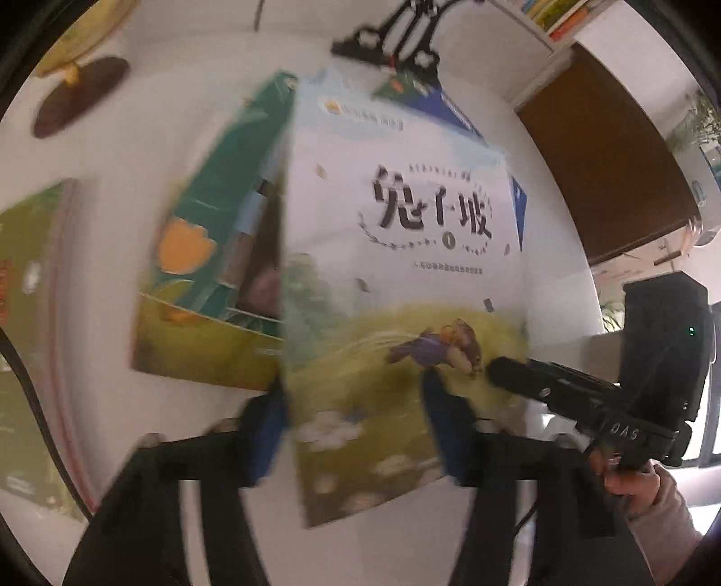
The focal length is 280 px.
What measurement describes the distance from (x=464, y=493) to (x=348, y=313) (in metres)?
0.167

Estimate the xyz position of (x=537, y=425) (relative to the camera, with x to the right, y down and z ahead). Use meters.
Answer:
(0.172, 0.119, 0.202)

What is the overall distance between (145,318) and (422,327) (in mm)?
143

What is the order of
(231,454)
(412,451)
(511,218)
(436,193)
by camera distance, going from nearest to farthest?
1. (231,454)
2. (412,451)
3. (436,193)
4. (511,218)

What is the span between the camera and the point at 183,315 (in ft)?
0.391

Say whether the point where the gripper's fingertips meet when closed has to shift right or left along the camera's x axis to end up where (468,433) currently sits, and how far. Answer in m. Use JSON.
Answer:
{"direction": "right", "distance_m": 0.037}

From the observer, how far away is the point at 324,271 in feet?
0.398

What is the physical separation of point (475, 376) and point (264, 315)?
0.389 feet

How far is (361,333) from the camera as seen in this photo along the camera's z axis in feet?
0.406

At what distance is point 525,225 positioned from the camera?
26.6cm

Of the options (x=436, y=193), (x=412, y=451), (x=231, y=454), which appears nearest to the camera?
(x=231, y=454)

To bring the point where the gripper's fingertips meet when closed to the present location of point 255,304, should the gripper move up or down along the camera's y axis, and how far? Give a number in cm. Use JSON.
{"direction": "up", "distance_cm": 3.3}

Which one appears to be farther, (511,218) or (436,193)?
(511,218)

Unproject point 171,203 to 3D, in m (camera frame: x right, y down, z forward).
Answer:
(-0.109, -0.056, 0.129)

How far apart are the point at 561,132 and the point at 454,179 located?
16.71 inches

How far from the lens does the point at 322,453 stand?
0.107 m

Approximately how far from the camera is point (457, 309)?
146mm

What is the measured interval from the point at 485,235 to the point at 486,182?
4.2 cm

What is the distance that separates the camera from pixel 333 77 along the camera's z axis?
0.595ft

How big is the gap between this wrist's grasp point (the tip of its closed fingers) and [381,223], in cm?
7.4

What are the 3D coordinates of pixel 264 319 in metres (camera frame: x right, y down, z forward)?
(-0.046, 0.010, 0.132)

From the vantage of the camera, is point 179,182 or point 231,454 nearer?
point 231,454

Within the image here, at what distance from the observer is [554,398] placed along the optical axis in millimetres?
116

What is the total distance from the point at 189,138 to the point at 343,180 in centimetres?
13.6

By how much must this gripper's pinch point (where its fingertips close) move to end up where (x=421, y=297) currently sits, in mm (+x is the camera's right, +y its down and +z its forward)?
(33, -36, 7)

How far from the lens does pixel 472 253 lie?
153mm

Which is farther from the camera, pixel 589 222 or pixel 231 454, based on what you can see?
pixel 589 222
